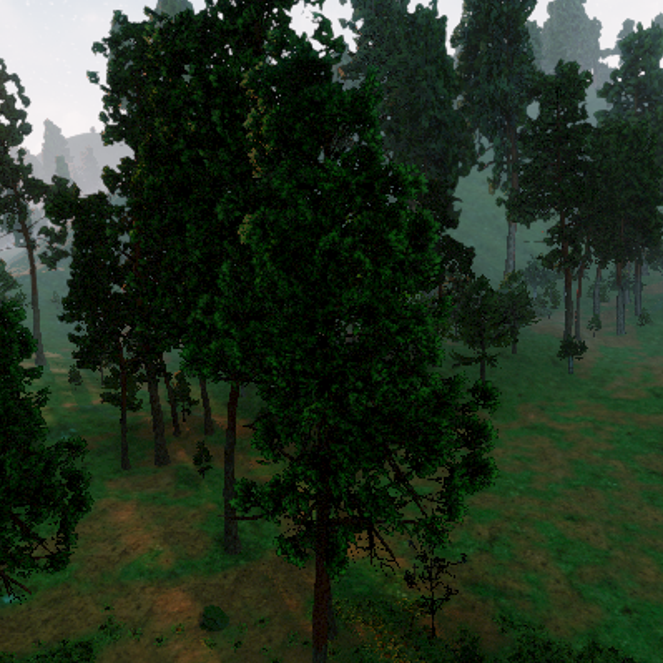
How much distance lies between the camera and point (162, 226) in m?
29.1

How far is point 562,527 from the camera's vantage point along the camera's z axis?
1732 inches

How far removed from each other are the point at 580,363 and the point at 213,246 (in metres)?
64.0

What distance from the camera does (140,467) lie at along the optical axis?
5117 centimetres

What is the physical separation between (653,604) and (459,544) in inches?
445

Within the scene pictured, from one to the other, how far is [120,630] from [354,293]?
90.8 ft

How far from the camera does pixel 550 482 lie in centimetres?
5071

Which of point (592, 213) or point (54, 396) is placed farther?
point (592, 213)

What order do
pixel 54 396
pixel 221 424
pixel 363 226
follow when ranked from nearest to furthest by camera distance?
pixel 363 226 < pixel 221 424 < pixel 54 396

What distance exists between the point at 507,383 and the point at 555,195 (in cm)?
2379

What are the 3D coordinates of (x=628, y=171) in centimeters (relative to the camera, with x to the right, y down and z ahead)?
(4051, -2277, 7914)

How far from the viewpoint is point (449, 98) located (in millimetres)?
76188

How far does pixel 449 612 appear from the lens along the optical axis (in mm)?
35330

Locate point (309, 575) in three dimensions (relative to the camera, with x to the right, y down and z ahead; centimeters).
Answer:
(-184, 1656, 3827)

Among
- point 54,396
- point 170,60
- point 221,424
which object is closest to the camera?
point 170,60

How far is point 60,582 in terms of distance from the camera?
34.6 meters

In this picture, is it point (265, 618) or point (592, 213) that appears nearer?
point (265, 618)

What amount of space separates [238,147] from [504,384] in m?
55.0

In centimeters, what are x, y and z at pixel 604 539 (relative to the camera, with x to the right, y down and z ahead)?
(1896, 1451, 4276)

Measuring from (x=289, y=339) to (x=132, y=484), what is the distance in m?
37.9

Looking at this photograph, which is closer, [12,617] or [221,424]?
[12,617]

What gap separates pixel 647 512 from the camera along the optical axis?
46.2m

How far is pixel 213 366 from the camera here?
61.6 ft
